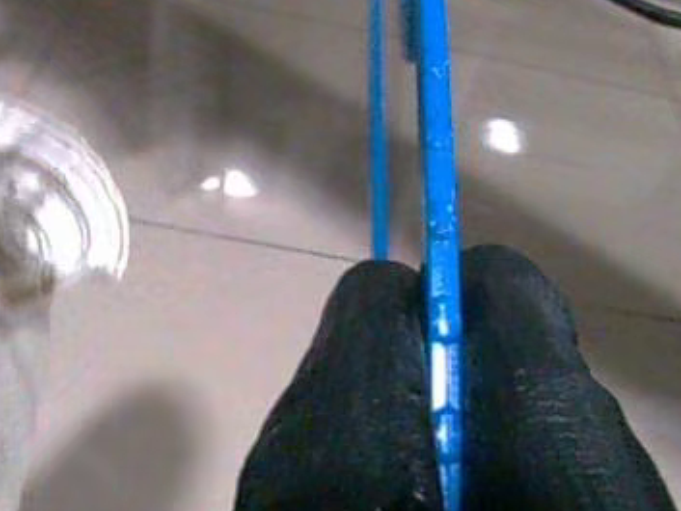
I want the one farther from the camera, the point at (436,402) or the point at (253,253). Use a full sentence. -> For the point at (436,402) versus the point at (253,253), the deeper object is the point at (253,253).
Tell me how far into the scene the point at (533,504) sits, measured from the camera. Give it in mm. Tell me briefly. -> The point at (533,504) appears at a camera distance of 61mm.
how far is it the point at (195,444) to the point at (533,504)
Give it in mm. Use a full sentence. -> Going straight from the point at (195,444) to the point at (533,504) covers 817mm.
